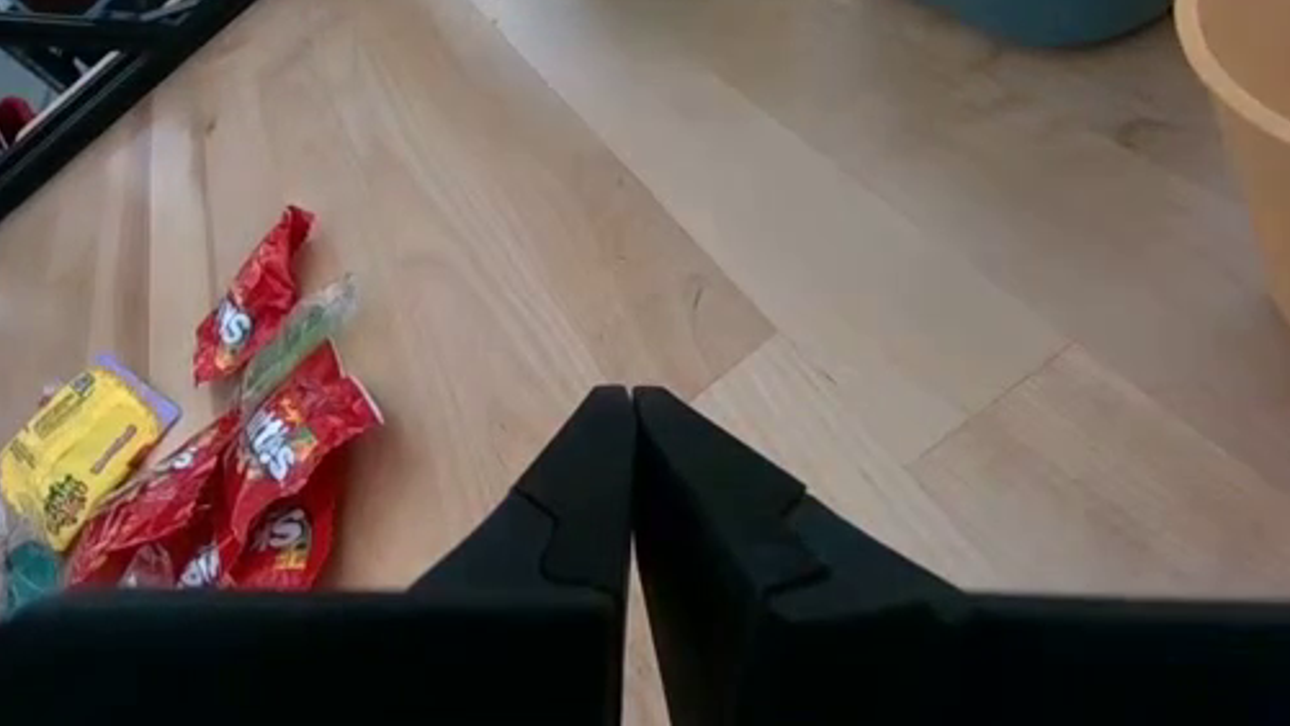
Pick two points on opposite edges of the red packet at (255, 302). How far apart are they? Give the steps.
Physical size ≈ 9.0 cm
Edge pixels: (200, 381), (313, 221)
Size in the image = √((313 − 200)² + (381 − 221)²) = 196 px
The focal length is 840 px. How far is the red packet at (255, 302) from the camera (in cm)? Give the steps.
Distance from the camera = focal length × physical size / size in the image = 840 × 9.0 / 196 = 38.6 cm
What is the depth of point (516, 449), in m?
0.253
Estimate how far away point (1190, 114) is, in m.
0.202
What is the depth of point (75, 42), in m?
0.642
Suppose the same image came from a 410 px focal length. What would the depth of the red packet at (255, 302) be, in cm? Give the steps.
Distance from the camera = focal length × physical size / size in the image = 410 × 9.0 / 196 = 18.8 cm
